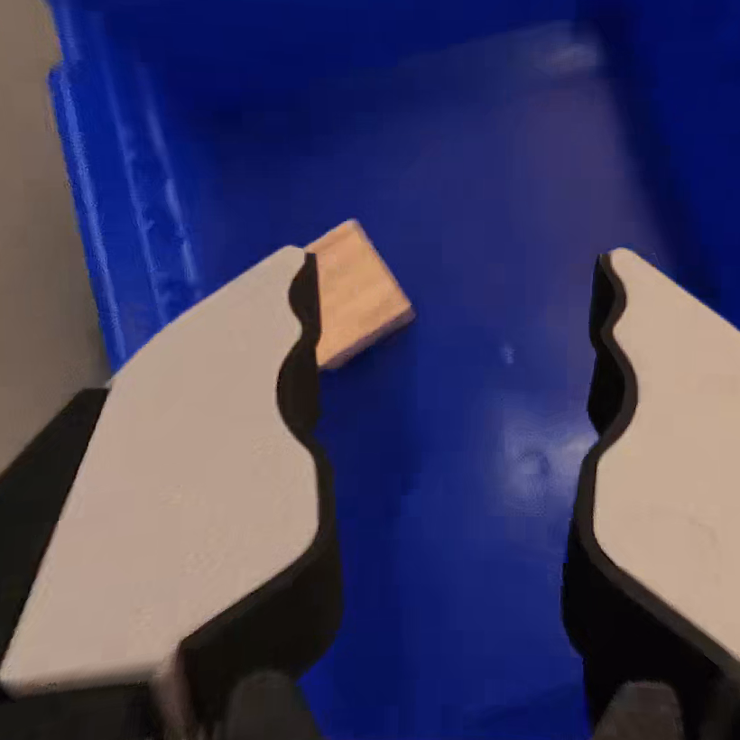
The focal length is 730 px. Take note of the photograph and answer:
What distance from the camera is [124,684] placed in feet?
0.22

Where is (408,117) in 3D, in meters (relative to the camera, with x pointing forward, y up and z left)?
(0.295, 0.106, -0.018)

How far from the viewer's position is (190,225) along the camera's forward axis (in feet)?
0.86

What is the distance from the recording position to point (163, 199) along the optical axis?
248mm

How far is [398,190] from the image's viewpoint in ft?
0.97

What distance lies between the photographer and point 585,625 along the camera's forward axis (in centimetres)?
7.6

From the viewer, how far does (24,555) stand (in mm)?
77

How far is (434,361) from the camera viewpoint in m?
0.29

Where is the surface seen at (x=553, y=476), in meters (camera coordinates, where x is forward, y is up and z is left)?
(0.284, -0.041, -0.075)

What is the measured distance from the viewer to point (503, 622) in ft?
0.94

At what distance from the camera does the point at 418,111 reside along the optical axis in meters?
0.29

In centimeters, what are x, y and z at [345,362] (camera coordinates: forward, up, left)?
(28.5, 0.4, 0.7)
